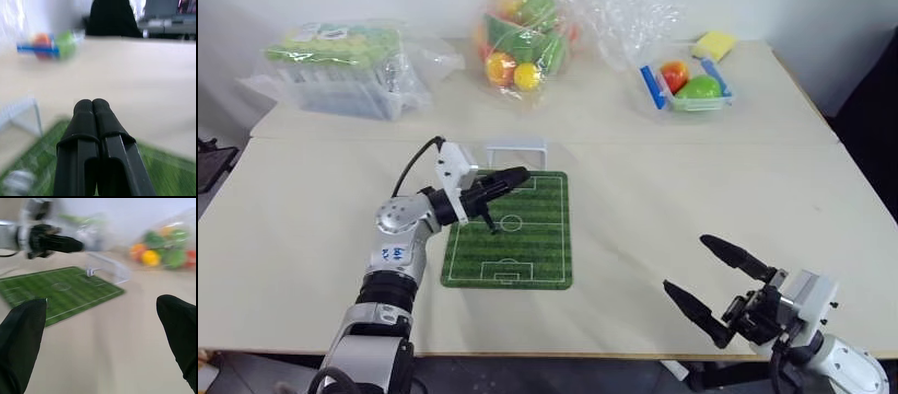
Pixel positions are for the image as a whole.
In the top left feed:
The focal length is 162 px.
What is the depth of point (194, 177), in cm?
14.5
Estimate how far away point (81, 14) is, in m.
0.881
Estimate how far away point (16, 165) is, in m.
0.170
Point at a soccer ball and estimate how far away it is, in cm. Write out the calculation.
Location: (19, 180)
Edges: (2, 182), (34, 182)
Size in the image = 34 - 2 = 32 px
Actual size ≈ 3.2 cm
Depth = focal length × actual size / size in the image = 162 × 3.2 / 32 = 16.2 cm
